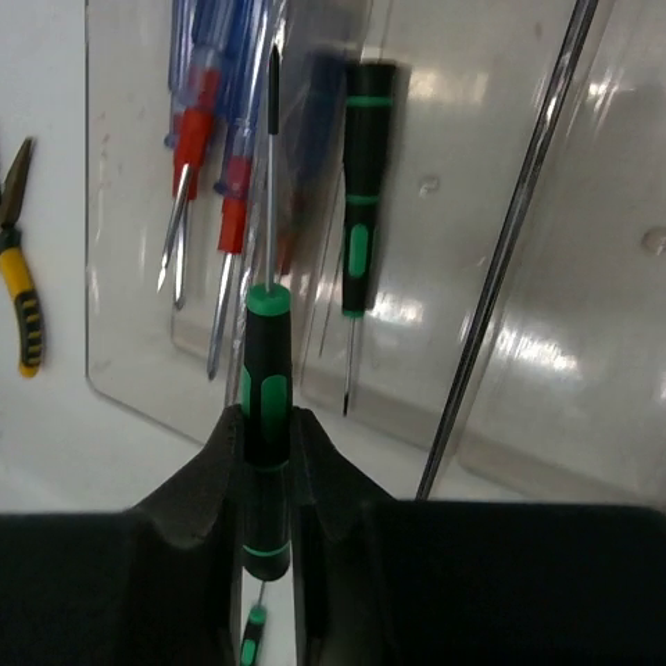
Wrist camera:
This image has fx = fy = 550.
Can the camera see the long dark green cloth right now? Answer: Nope
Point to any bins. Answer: (x=600, y=278)
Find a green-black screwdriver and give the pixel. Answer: (x=267, y=347)
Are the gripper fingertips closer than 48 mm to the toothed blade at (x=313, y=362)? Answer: This photo doesn't show any toothed blade.
